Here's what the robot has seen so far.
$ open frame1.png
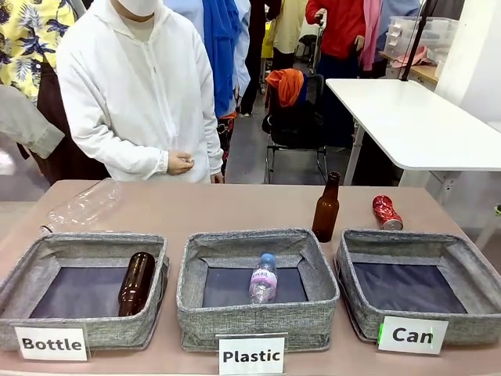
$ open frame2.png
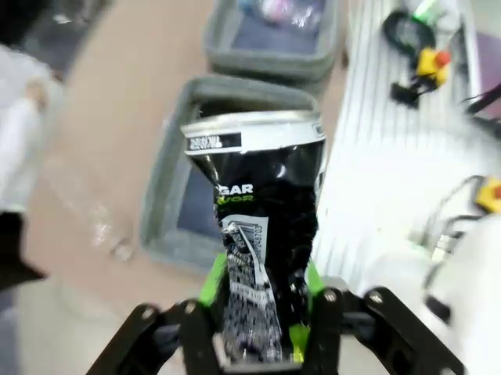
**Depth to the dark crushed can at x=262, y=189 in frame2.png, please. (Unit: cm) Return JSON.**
{"estimate_cm": 9.7}

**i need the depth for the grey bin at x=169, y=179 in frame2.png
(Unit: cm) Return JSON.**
{"estimate_cm": 46.1}

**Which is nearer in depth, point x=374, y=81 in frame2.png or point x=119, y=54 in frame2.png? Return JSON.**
{"estimate": "point x=119, y=54 in frame2.png"}

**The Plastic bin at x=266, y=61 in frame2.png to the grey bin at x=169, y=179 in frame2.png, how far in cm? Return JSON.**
{"estimate_cm": 24.9}

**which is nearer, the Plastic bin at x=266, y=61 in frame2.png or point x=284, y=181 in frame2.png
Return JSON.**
{"estimate": "point x=284, y=181 in frame2.png"}

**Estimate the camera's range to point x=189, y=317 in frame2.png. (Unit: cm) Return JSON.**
{"estimate_cm": 9.8}

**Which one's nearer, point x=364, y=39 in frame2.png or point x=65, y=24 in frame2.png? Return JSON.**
{"estimate": "point x=364, y=39 in frame2.png"}

